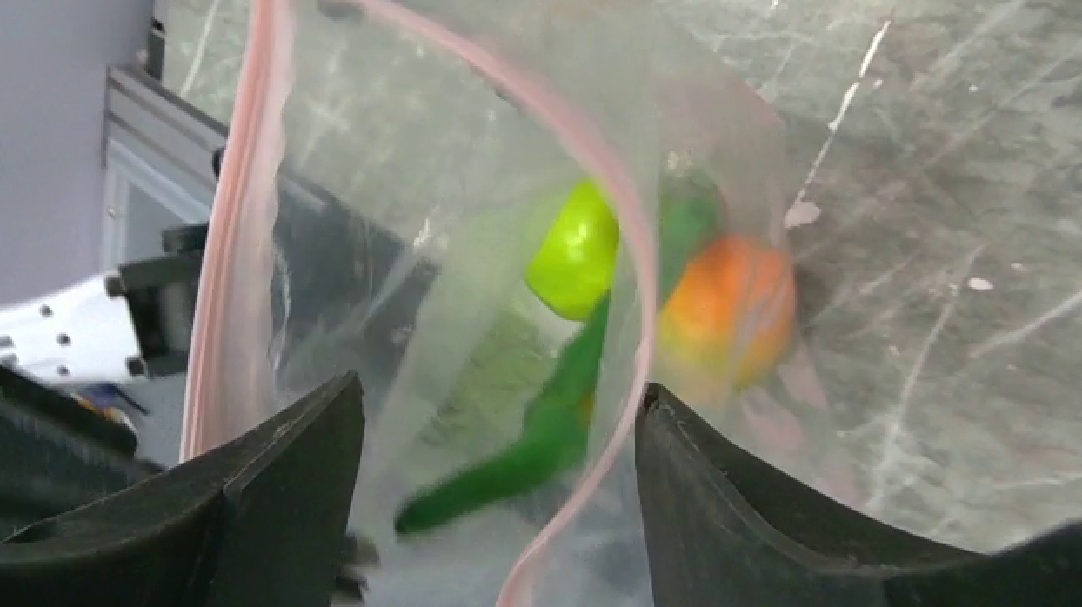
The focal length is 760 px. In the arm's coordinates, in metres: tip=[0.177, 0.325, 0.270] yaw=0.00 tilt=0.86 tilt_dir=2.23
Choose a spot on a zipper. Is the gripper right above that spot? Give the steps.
Zipper: at (230, 235)
Spot straight below the gripper: (832, 236)
Error right in the picture ≈ -0.034 m
Error up in the picture ≈ 0.032 m
Picture right, in the arm's axes = (cos(yaw), sin(yaw)) = (cos(0.00), sin(0.00)) = (1.000, 0.000)
Picture up, in the arm's axes = (-sin(yaw), cos(yaw)) = (0.000, 1.000)
Move = error right · picture right + error up · picture up = -0.034 · (1.000, 0.000) + 0.032 · (0.000, 1.000) = (-0.034, 0.032) m
New position = tip + move = (0.177, 0.325) + (-0.034, 0.032) = (0.143, 0.357) m
Distance to move = √((-0.034)² + 0.032²) = 0.047 m
Lined up (within 0.02 m)? 0.047 ≥ 0.02, so no
